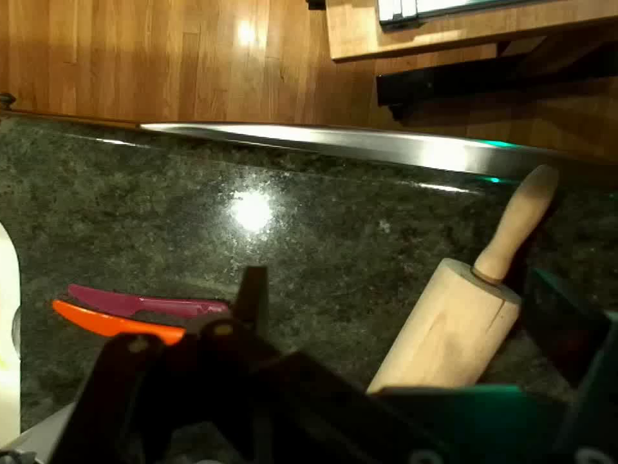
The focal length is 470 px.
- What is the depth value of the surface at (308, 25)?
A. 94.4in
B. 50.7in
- B
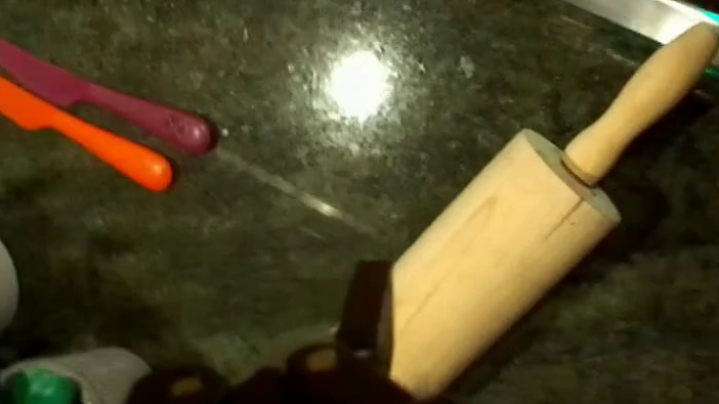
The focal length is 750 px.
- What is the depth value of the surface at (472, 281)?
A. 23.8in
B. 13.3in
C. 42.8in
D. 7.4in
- B
